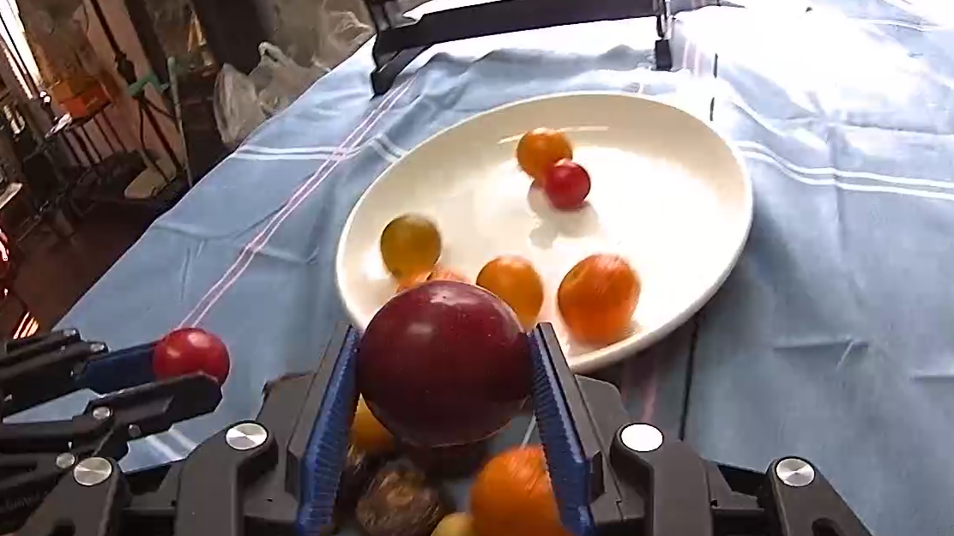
The estimated width of the dark red plum at (443,363) is 4.1 cm.
The dark red plum at (443,363) and the plate at (701,153) sit about 26.7 cm from each other.
